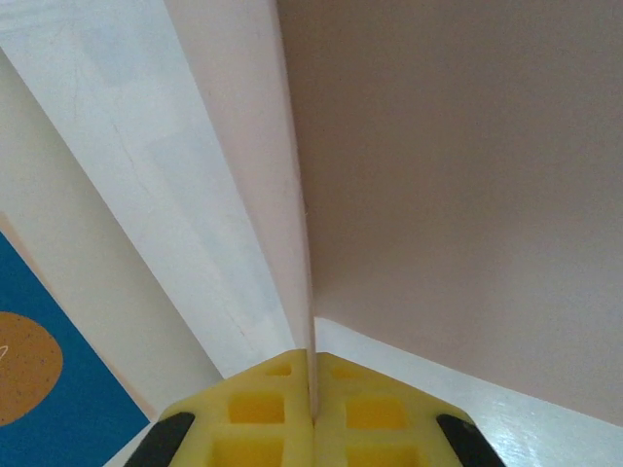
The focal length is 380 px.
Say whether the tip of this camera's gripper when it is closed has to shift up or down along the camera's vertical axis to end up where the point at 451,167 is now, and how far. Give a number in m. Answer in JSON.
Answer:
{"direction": "up", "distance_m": 0.063}

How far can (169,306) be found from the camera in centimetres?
68.3

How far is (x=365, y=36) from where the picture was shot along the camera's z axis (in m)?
0.166

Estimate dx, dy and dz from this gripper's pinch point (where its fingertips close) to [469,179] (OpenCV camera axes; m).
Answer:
(0.070, -0.058, 0.076)

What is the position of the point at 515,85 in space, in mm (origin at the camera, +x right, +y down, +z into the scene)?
(75, -54, 139)

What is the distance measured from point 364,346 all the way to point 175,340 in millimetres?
492

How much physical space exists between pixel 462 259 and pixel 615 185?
0.073 metres

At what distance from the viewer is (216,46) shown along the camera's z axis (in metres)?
0.234

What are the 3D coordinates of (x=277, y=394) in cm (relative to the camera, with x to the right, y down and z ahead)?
(-0.6, 3.0, 7.0)

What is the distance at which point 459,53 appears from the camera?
0.144m

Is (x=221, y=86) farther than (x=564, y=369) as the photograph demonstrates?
Yes

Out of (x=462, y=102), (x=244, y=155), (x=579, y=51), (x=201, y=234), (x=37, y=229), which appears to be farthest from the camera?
(x=37, y=229)

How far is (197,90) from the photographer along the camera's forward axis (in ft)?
0.903

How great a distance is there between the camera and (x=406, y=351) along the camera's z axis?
0.268 m

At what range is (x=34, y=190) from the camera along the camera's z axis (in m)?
0.571

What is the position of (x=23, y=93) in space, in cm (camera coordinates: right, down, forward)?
(-43.1, -21.1, 57.1)

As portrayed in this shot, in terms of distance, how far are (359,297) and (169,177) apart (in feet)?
0.773

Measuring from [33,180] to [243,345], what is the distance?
1.329 feet

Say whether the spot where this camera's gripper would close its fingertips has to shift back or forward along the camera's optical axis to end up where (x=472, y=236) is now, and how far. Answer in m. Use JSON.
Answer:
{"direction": "forward", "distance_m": 0.090}

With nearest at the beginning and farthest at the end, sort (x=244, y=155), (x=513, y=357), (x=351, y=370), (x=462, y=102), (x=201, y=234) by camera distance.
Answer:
(x=351, y=370) < (x=462, y=102) < (x=513, y=357) < (x=244, y=155) < (x=201, y=234)

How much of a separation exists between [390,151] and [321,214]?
0.236 feet

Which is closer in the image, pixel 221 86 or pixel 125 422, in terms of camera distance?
pixel 221 86

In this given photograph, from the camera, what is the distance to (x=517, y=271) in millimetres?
180

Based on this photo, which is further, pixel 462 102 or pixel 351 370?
pixel 462 102

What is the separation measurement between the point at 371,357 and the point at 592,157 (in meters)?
0.215

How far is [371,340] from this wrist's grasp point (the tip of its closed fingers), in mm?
204

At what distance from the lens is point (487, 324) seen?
0.684ft
